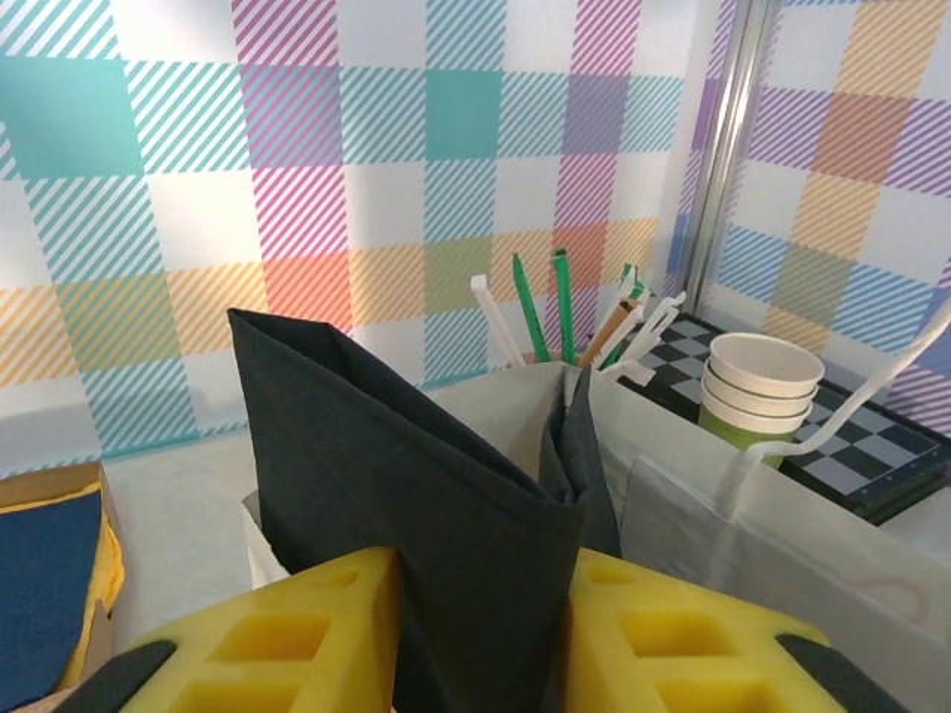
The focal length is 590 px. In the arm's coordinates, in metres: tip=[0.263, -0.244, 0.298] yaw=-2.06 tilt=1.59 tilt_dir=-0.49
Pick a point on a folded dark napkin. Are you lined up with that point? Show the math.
Folded dark napkin: pixel (401, 490)
Spot straight below the gripper: (472, 579)
Error right in the image ≈ -0.011 m
Error up in the image ≈ 0.000 m
Image right, in the arm's axes = (cos(yaw), sin(yaw)) = (cos(-2.06), sin(-2.06)) = (-0.470, -0.883)
Image up, in the arm's axes = (-sin(yaw), cos(yaw)) = (0.883, -0.470)
Move = error right * image right + error up * image up = -0.011 * (-0.470, -0.883) + 0.000 * (0.883, -0.470) = (0.005, 0.010) m
New position = tip + move = (0.263, -0.244) + (0.005, 0.010) = (0.268, -0.234) m
Distance to move = sqrt(0.005^2 + 0.010^2) = 0.011 m
Lined up (within 0.02 m)? 0.011 < 0.02, so yes
